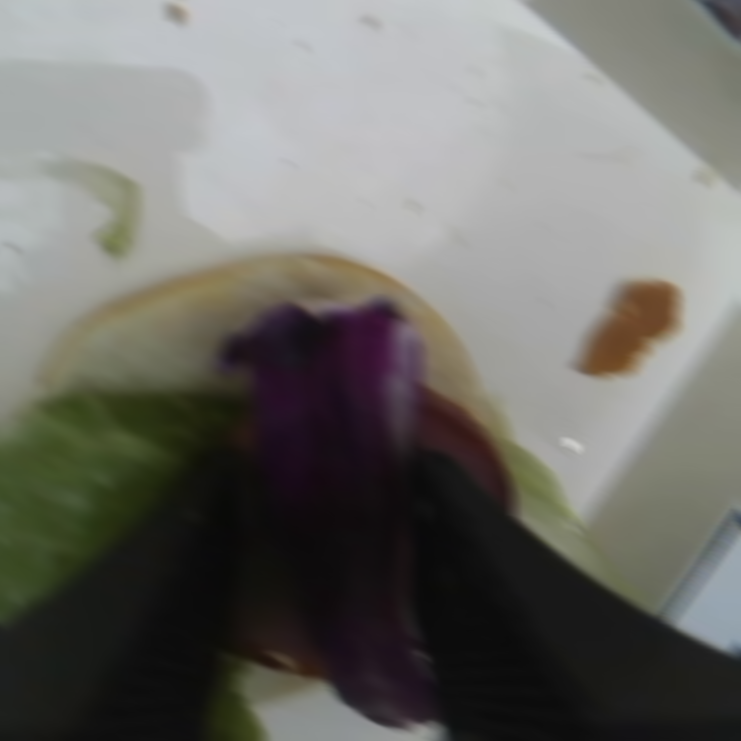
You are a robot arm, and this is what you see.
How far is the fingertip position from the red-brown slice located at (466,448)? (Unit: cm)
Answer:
About 2.5cm
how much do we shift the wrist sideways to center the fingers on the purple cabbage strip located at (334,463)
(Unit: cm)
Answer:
Right 0.1cm
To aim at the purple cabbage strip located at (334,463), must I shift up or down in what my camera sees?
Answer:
Up
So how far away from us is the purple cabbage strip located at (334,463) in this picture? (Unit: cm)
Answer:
About 10.8cm
